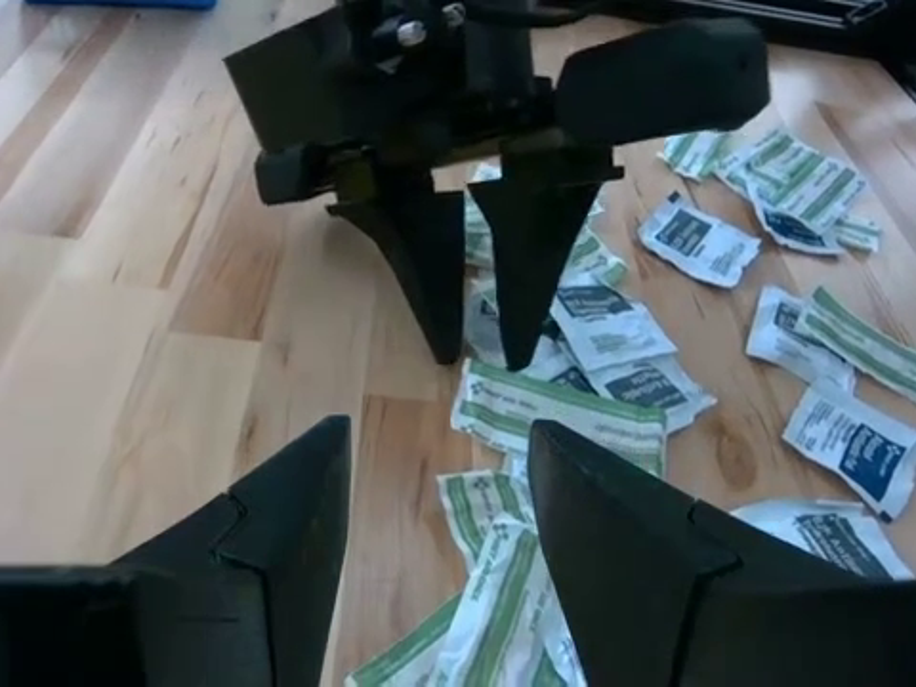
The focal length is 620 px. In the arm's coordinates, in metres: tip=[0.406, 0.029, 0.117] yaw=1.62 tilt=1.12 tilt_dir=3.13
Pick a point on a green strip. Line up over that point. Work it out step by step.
Green strip: at (430, 632)
Going straight down, the gripper lands at: (385, 658)
Gap right in the picture ≈ 0.014 m
Gap up in the picture ≈ 0.007 m
Picture right, in the arm's axes = (cos(yaw), sin(yaw)) = (cos(1.62), sin(1.62)) = (-0.049, 0.999)
Picture up, in the arm's axes = (-sin(yaw), cos(yaw)) = (-0.999, -0.049)
Move = gap right × picture right + gap up × picture up = 0.014 × (-0.049, 0.999) + 0.007 × (-0.999, -0.049) = (-0.008, 0.014) m
Goal = tip + move = (0.406, 0.029) + (-0.008, 0.014) = (0.398, 0.043) m
Length of the move = √((-0.008)² + 0.014²) = 0.016 m
Already lined up (within 0.02 m)? 0.016 < 0.02, so yes
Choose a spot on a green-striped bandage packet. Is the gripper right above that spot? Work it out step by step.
Green-striped bandage packet: at (506, 399)
Going straight down, the gripper lands at: (385, 658)
Gap right in the picture ≈ 0.047 m
Gap up in the picture ≈ 0.096 m
Picture right, in the arm's axes = (cos(yaw), sin(yaw)) = (cos(1.62), sin(1.62)) = (-0.049, 0.999)
Picture up, in the arm's axes = (-sin(yaw), cos(yaw)) = (-0.999, -0.049)
Move = gap right × picture right + gap up × picture up = 0.047 × (-0.049, 0.999) + 0.096 × (-0.999, -0.049) = (-0.098, 0.042) m
Goal = tip + move = (0.406, 0.029) + (-0.098, 0.042) = (0.308, 0.071) m
Length of the move = √((-0.098)² + 0.042²) = 0.107 m
Lined up (within 0.02 m)? 0.107 ≥ 0.02, so no
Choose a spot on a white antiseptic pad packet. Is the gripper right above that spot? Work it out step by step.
White antiseptic pad packet: at (844, 436)
Going straight down, the gripper lands at: (385, 658)
Gap right in the picture ≈ 0.195 m
Gap up in the picture ≈ 0.092 m
Picture right, in the arm's axes = (cos(yaw), sin(yaw)) = (cos(1.62), sin(1.62)) = (-0.049, 0.999)
Picture up, in the arm's axes = (-sin(yaw), cos(yaw)) = (-0.999, -0.049)
Move = gap right × picture right + gap up × picture up = 0.195 × (-0.049, 0.999) + 0.092 × (-0.999, -0.049) = (-0.101, 0.190) m
Goal = tip + move = (0.406, 0.029) + (-0.101, 0.190) = (0.305, 0.219) m
Length of the move = √((-0.101)² + 0.190²) = 0.215 m
Lined up (within 0.02 m)? 0.215 ≥ 0.02, so no
